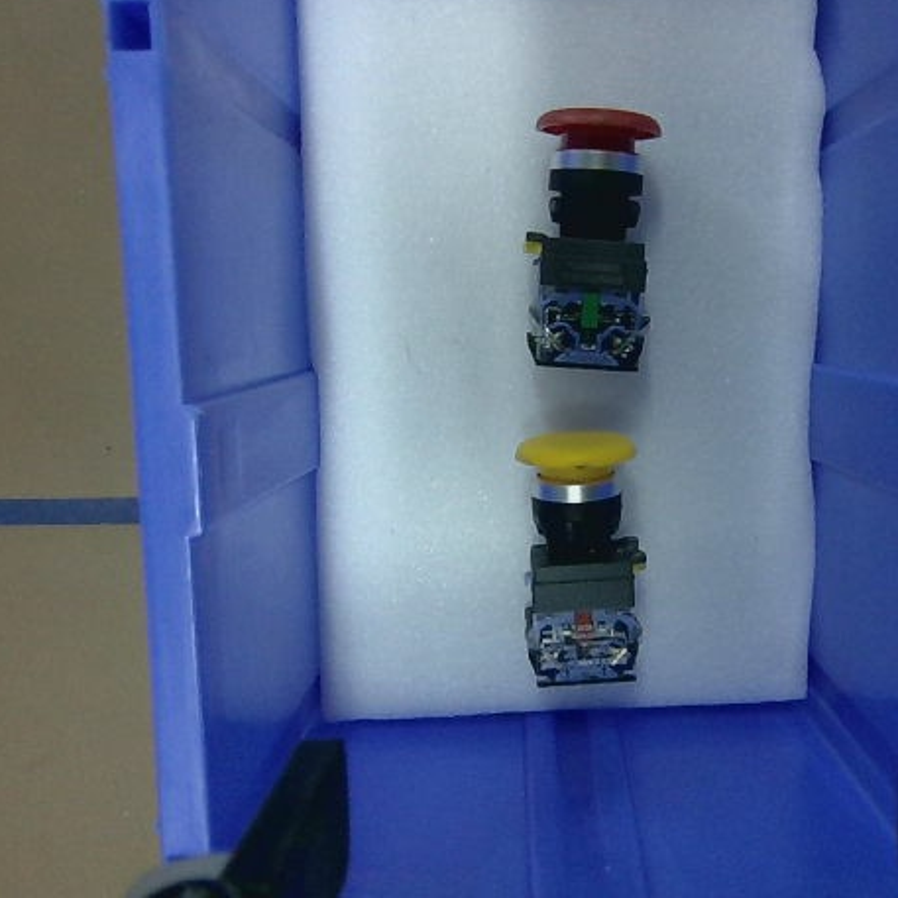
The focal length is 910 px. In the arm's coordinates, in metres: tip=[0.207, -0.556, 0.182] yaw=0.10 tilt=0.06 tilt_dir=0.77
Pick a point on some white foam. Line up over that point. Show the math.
White foam: at (435, 57)
Where the gripper would land: (585, 583)
Gap right in the image ≈ -0.044 m
Gap up in the image ≈ 0.167 m
Image right, in the arm's axes = (cos(yaw), sin(yaw)) = (cos(0.10), sin(0.10)) = (0.995, 0.100)
Image up, in the arm's axes = (-sin(yaw), cos(yaw)) = (-0.100, 0.995)
Move = gap right · image right + gap up · image up = -0.044 · (0.995, 0.100) + 0.167 · (-0.100, 0.995) = (-0.060, 0.162) m
Target = tip + move = (0.207, -0.556) + (-0.060, 0.162) = (0.147, -0.394) m
Distance to move = √((-0.060)² + 0.162²) = 0.173 m
Lined up already (within 0.02 m)? 0.173 ≥ 0.02, so no
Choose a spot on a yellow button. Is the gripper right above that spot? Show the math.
Yellow button: at (584, 456)
Where the gripper would land: (585, 583)
Gap right in the image ≈ 0.001 m
Gap up in the image ≈ 0.040 m
Image right, in the arm's axes = (cos(yaw), sin(yaw)) = (cos(0.10), sin(0.10)) = (0.995, 0.100)
Image up, in the arm's axes = (-sin(yaw), cos(yaw)) = (-0.100, 0.995)
Move = gap right · image right + gap up · image up = 0.001 · (0.995, 0.100) + 0.040 · (-0.100, 0.995) = (-0.003, 0.040) m
Target = tip + move = (0.207, -0.556) + (-0.003, 0.040) = (0.204, -0.516) m
Distance to move = √((-0.003)² + 0.040²) = 0.040 m
Lined up (within 0.02 m)? 0.040 ≥ 0.02, so no
